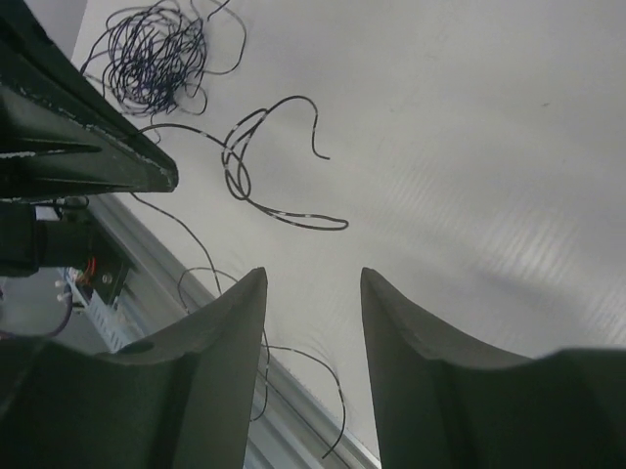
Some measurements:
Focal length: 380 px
Behind pixel 561,108, at a greater camera distance, sits pixel 26,281, by forty-four centimetres.
Pixel 336,347 is at a depth of twenty-nine centimetres.
Measured from the camera, the closer of pixel 178,371 and pixel 201,166 is pixel 178,371.
Compared with pixel 563,343, pixel 441,306 is farther from the lens by four centimetres.
Pixel 563,343 and pixel 336,347 sit about fifteen centimetres from each other.
